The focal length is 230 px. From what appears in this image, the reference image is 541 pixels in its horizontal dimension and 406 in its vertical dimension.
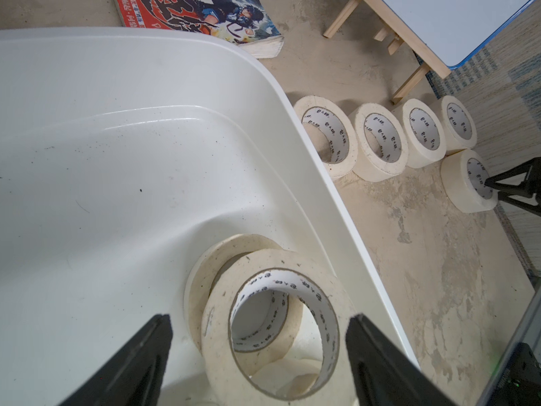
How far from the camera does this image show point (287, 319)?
8.57 inches

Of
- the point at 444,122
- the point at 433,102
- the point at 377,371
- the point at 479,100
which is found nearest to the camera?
the point at 377,371

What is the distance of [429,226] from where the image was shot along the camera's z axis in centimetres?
40.9

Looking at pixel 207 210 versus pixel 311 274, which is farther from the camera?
pixel 207 210

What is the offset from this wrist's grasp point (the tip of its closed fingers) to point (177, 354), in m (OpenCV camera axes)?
(-0.080, 0.079, 0.107)

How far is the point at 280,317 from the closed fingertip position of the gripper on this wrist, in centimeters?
13.8

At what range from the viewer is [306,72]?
0.368 meters

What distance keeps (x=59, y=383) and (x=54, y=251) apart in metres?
0.093

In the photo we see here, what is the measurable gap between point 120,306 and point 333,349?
0.578 feet

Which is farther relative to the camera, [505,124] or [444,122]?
[505,124]

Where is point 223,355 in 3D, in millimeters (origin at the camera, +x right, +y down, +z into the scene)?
(-30, 90, 145)

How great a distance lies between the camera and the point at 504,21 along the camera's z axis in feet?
1.147

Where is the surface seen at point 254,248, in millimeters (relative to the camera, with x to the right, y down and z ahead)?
(-16, 40, 219)

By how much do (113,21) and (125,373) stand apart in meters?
0.341

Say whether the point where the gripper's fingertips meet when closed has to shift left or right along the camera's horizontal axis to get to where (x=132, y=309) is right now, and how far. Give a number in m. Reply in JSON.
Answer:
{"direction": "left", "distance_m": 0.118}

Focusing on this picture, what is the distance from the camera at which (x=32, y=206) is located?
18.1 centimetres

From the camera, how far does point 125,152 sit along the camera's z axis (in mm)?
222

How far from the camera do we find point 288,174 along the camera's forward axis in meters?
0.248

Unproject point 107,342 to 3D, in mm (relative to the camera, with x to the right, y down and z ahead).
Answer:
(-135, 107, 185)

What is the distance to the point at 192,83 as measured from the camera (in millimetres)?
220

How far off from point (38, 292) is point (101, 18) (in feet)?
0.906

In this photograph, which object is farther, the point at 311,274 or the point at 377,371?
the point at 311,274

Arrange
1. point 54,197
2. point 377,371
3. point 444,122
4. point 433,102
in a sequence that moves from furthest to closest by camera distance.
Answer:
1. point 433,102
2. point 444,122
3. point 54,197
4. point 377,371

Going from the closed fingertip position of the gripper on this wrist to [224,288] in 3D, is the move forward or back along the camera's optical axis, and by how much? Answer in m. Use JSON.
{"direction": "forward", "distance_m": 0.073}

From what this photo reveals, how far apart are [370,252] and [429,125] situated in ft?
0.905

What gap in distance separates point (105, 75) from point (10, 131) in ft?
0.282

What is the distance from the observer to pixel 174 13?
269 millimetres
